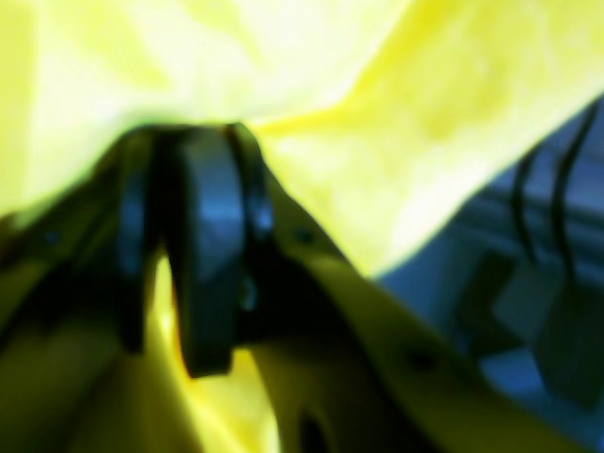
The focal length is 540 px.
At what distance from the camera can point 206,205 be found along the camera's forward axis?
3.49 inches

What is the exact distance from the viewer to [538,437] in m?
0.065

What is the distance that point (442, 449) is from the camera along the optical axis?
6.0cm

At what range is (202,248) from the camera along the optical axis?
3.54 inches
